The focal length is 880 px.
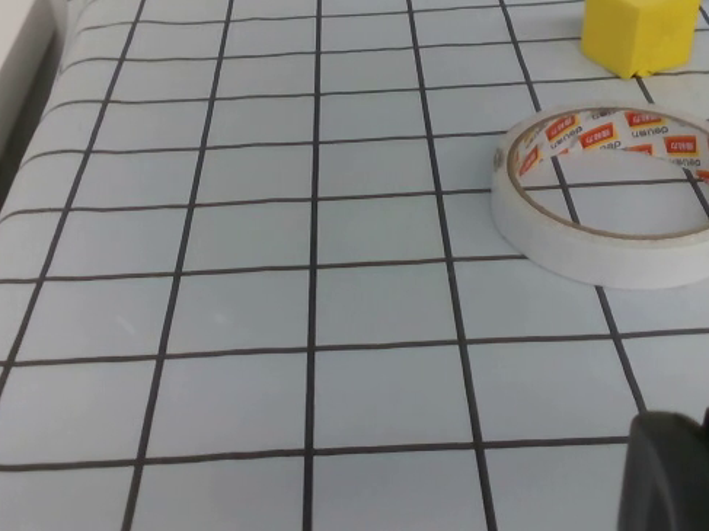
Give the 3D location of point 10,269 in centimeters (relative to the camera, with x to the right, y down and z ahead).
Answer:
(-12.9, 0.2, 33.6)

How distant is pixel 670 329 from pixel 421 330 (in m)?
0.082

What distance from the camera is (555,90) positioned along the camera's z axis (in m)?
0.417

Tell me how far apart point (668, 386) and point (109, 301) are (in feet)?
0.629

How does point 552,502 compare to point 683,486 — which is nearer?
point 683,486

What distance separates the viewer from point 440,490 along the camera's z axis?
25.1 cm

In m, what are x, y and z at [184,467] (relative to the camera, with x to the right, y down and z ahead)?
(-0.050, 0.060, 0.262)

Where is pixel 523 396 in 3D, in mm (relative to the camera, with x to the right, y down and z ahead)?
(52, 41, 276)

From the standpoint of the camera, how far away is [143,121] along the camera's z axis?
16.32 inches

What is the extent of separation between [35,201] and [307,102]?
13.2 centimetres

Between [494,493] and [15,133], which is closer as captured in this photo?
[494,493]

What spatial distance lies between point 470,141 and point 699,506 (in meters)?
0.311

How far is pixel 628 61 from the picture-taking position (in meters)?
0.413

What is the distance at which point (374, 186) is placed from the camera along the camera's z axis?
0.365m

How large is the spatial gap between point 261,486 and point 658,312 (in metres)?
0.145

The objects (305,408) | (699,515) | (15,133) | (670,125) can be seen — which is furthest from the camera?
(15,133)

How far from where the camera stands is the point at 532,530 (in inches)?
9.48

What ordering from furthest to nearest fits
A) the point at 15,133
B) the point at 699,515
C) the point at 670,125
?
the point at 15,133 > the point at 670,125 > the point at 699,515

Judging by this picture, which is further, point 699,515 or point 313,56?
point 313,56

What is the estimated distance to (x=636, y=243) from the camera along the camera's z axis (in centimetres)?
30.1

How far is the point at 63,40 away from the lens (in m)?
0.685

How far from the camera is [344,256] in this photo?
332 mm

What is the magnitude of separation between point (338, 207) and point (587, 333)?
11.4 centimetres
